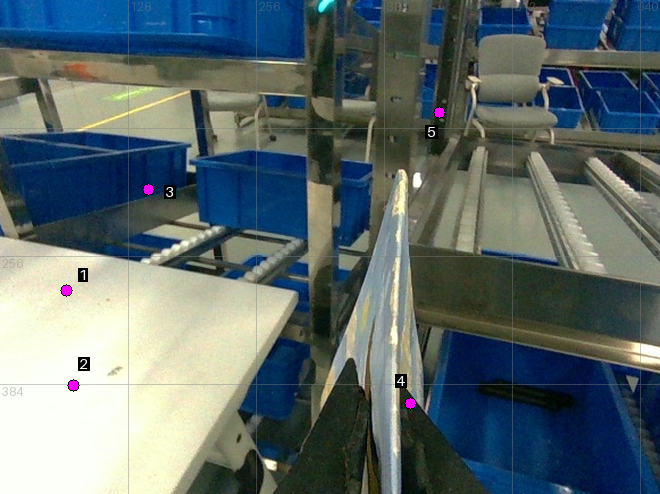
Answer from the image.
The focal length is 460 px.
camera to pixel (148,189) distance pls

approx. 136.8 centimetres

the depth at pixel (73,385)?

approx. 55.8 centimetres

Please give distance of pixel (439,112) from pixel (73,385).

approx. 94.4 centimetres

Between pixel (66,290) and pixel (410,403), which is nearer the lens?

pixel (410,403)

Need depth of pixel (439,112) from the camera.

approx. 111.1 centimetres

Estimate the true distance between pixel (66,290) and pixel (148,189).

approx. 67.0 centimetres

